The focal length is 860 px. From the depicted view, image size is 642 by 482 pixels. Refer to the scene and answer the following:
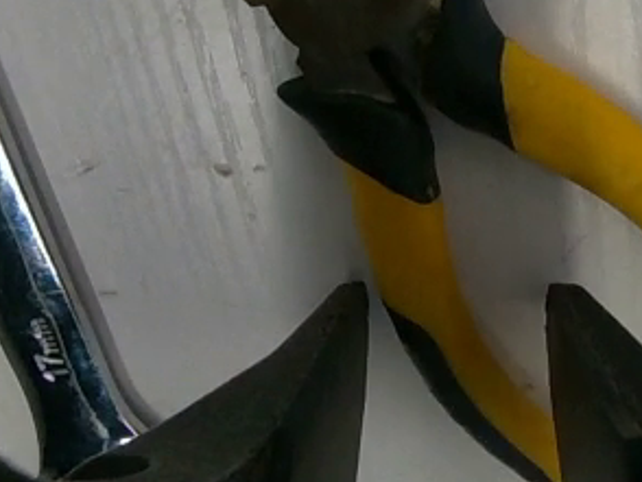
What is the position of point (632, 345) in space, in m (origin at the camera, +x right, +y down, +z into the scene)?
(0.039, 0.013, 0.105)

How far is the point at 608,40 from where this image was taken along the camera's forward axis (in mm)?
124

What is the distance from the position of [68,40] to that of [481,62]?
0.06m

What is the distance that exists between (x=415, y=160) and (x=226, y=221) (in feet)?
0.12

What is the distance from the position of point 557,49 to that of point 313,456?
0.231 feet

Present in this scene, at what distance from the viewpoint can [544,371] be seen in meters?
0.16

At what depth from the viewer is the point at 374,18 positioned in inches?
4.63

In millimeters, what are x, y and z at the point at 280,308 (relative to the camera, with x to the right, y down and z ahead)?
(-6, 11, 153)

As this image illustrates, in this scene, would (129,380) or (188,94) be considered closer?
(188,94)

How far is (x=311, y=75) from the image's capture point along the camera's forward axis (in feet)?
0.40

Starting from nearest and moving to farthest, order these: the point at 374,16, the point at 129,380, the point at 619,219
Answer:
the point at 374,16 → the point at 619,219 → the point at 129,380

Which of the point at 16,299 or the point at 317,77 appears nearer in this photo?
the point at 317,77

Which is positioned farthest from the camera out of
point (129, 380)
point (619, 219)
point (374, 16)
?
point (129, 380)

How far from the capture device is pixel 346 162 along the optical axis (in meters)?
0.13

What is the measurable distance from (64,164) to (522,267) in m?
0.08

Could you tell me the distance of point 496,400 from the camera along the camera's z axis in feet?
0.50

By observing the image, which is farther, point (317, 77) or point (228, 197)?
point (228, 197)

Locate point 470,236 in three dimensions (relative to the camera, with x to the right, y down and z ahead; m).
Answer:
(0.025, -0.001, 0.143)

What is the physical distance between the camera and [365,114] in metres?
0.12

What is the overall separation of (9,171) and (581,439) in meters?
0.10

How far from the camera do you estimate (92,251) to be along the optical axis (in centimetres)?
15.0

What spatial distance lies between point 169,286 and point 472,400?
5.6cm

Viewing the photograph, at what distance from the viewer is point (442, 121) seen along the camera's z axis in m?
0.13
